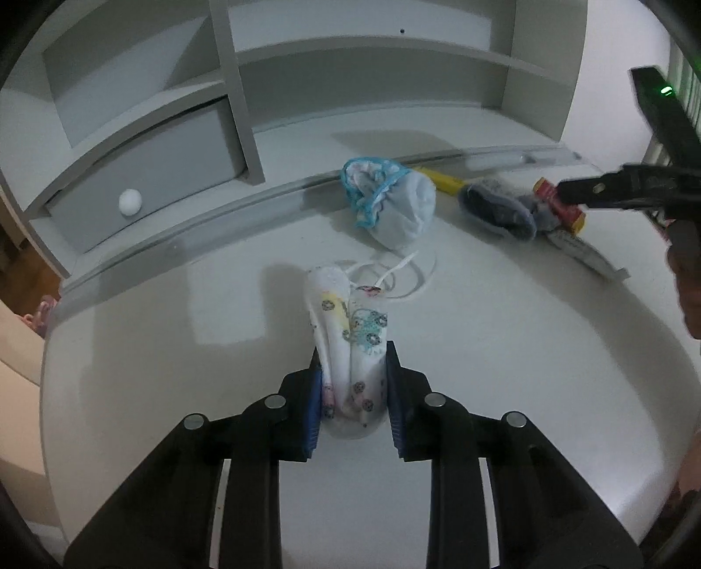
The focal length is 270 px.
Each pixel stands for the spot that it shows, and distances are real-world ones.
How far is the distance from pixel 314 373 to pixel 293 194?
0.544 ft

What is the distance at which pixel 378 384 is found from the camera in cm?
10.1

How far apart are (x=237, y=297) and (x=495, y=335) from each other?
159 mm

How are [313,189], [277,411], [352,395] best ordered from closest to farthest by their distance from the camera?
1. [277,411]
2. [352,395]
3. [313,189]

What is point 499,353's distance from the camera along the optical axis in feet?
0.440

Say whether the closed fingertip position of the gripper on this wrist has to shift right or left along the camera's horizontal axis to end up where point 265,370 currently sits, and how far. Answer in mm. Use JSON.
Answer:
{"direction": "left", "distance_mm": 45}

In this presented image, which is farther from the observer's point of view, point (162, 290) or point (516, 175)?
point (516, 175)

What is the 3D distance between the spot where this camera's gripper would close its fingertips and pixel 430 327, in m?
0.048

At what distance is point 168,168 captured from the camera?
182 mm

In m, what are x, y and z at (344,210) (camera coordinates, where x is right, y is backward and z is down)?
(-0.006, -0.202, -0.057)

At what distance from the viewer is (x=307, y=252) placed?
17.9 cm

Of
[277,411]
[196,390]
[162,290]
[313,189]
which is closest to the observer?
[277,411]

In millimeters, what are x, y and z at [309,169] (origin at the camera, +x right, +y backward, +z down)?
(-40, -238, -109)

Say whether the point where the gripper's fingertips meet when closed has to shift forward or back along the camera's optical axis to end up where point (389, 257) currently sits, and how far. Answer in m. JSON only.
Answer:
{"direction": "forward", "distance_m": 0.044}

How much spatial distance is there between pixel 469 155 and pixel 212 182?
0.889ft

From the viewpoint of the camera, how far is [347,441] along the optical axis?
112mm

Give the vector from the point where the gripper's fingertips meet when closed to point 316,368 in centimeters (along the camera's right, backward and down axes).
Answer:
(-1.3, 2.9, -0.2)

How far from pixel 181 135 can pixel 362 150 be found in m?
0.179

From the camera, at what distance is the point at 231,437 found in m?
0.067

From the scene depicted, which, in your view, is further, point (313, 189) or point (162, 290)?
point (313, 189)

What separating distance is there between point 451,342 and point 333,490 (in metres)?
0.098

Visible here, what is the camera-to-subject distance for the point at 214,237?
0.193 meters

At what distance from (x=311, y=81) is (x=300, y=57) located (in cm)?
3.9

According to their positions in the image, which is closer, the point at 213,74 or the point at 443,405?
the point at 443,405

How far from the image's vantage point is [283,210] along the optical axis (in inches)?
8.08

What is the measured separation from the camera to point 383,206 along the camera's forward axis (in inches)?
6.62

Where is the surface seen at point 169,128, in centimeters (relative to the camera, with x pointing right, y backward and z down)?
(-14.7, -15.4, -12.6)
